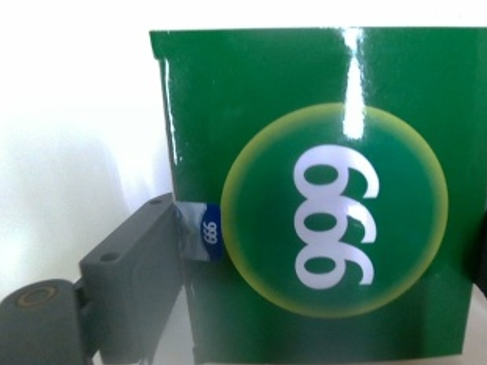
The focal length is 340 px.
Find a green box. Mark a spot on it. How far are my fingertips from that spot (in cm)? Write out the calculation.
Where the fingertips would meet: pixel (322, 207), depth ≈ 11.2 cm
Green box: pixel (331, 121), depth ≈ 7.6 cm
Ahead = object depth - fingertip depth = 7.6 - 11.2 = -3.6 cm
Right of the fingertips ≈ -0.1 cm
Down from the fingertips ≈ -2.1 cm
Distance = √(ahead² + right² + down²) = √((-3.6)² + (-0.1)² + (-2.1)²) = 4.2 cm
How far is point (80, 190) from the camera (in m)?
0.166
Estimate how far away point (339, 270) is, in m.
0.085
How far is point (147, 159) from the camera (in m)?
0.163
